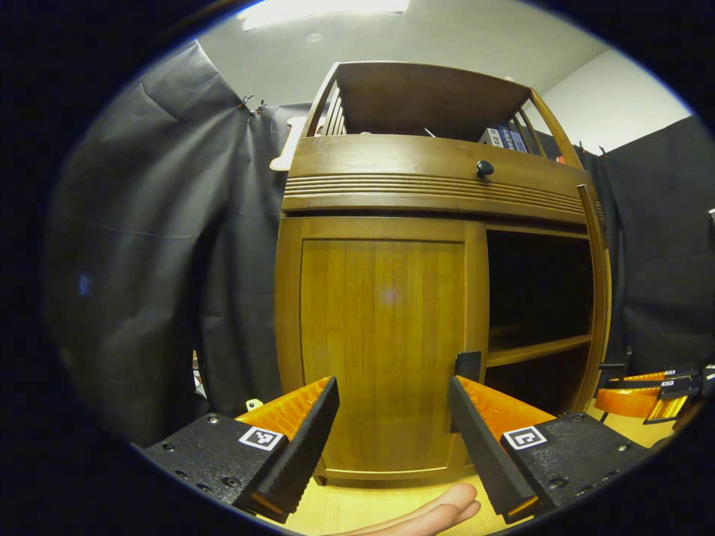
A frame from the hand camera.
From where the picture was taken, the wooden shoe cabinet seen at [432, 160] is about 29.2 cm away.
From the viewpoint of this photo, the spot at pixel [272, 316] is 68.5 cm away.
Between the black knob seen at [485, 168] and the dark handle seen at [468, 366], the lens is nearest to the dark handle.
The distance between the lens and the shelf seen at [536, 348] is 27.6 cm.
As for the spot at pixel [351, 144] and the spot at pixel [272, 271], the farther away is the spot at pixel [272, 271].
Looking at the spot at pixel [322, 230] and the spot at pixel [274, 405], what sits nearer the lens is the spot at pixel [274, 405].
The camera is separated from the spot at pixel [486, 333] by 26.2 cm.
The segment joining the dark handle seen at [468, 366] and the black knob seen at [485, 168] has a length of 29.6 cm.
